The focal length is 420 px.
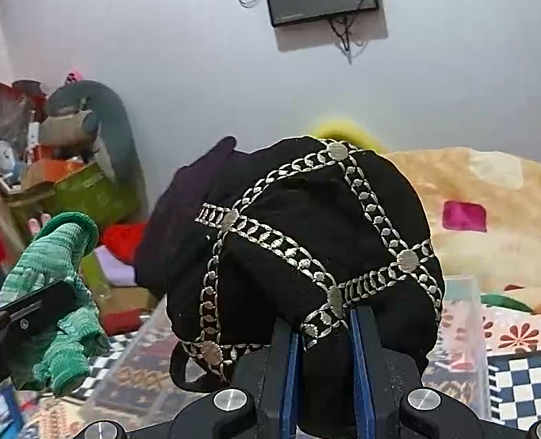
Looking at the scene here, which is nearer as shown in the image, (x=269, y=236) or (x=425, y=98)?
(x=269, y=236)

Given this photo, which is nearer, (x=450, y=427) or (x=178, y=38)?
(x=450, y=427)

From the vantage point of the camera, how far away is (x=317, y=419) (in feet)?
0.37

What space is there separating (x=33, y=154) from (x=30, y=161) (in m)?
0.03

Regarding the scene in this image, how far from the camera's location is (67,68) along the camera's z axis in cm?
179.6

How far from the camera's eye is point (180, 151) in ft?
5.97

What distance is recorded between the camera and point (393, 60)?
141.1cm

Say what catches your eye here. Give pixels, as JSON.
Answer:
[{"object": "black chain-trimmed cap", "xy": [312, 244]}]

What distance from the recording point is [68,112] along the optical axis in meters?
1.73

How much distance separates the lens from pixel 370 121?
5.050 ft

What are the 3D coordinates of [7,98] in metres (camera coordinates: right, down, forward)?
(-1.321, -0.589, 1.717)

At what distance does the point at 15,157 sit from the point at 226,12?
118.6 cm

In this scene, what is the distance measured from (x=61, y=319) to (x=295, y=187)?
141 mm

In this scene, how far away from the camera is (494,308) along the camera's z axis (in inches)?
15.48

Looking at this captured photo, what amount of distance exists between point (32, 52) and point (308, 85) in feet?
4.83

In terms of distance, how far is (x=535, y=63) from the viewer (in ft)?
4.06

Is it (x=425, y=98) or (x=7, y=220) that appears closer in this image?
(x=425, y=98)

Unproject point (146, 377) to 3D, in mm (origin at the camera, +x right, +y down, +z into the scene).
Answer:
(-99, 123, 301)
